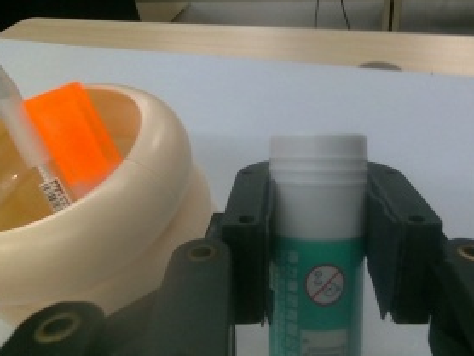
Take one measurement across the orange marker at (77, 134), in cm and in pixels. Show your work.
Real span ≈ 2.2 cm
Opposite edges: (49, 150), (101, 122)
Span in the image = √((101 − 49)² + (150 − 122)²) = 59 px
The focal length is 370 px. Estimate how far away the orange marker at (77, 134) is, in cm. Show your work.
Depth = focal length × real span / span in the image = 370 × 2.2 / 59 = 13.8 cm
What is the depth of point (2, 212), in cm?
16.5
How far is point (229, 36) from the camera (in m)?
0.435
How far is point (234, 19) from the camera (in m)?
1.597
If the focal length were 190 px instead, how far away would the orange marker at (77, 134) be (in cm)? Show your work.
Depth = focal length × real span / span in the image = 190 × 2.2 / 59 = 7.1 cm
